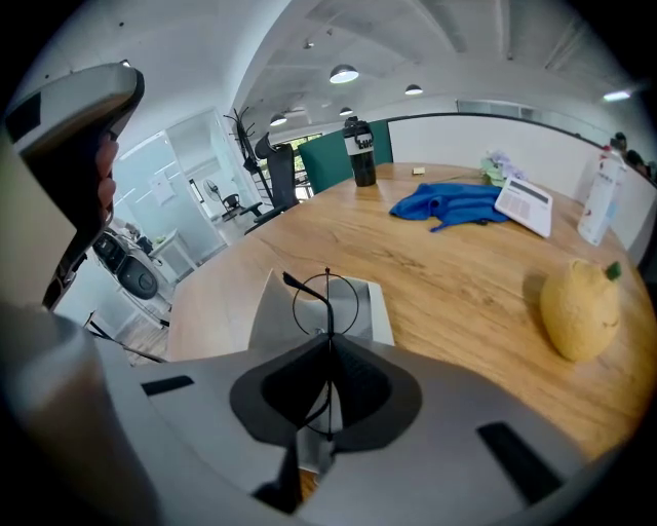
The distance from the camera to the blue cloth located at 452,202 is 24 centimeters.
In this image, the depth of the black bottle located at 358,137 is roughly 36 centimeters.
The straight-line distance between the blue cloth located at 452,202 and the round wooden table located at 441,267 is 16 centimeters.
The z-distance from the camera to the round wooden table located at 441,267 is 17 centimeters.
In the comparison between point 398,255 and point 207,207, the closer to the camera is point 398,255.
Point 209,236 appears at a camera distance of 263 centimeters.
